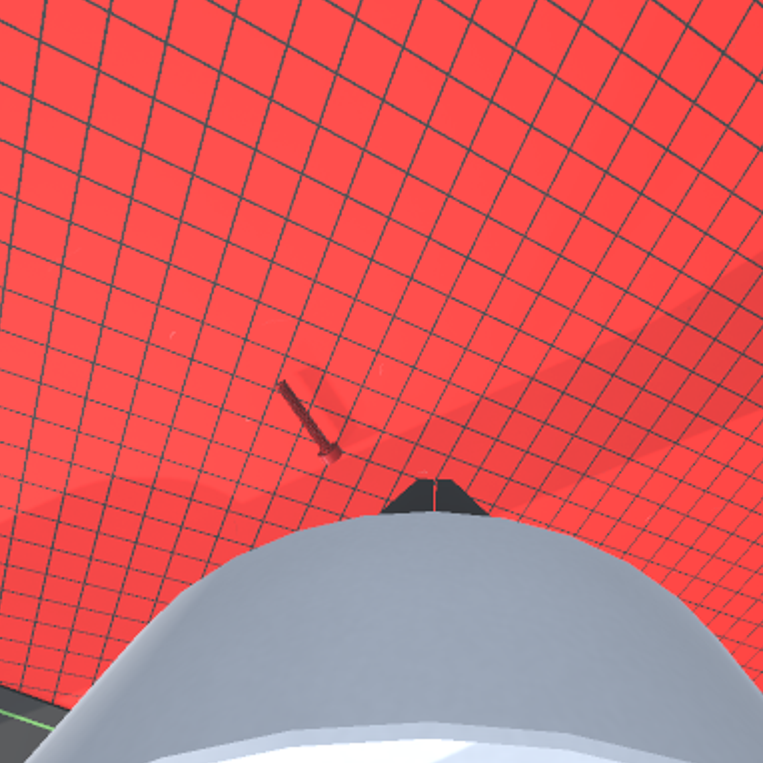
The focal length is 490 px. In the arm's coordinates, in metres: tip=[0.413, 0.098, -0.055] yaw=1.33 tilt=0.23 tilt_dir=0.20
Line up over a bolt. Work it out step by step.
Bolt: at (310, 426)
Where the gripper would land: (429, 458)
Gap right in the picture ~ -0.039 m
Gap up in the picture ~ 0.017 m
Picture right, in the arm's axes = (cos(yaw), sin(yaw)) = (cos(1.33), sin(1.33)) = (0.238, 0.971)
Picture up, in the arm's axes = (-sin(yaw), cos(yaw)) = (-0.971, 0.238)
Move = gap right * picture right + gap up * picture up = -0.039 * (0.238, 0.971) + 0.017 * (-0.971, 0.238) = (-0.026, -0.034) m
Target = tip + move = (0.413, 0.098) + (-0.026, -0.034) = (0.387, 0.064) m
Distance to move = sqrt((-0.026)**2 + (-0.034)**2) = 0.043 m
Lined up before the move (within 0.02 m)? 0.043 >= 0.02, so no
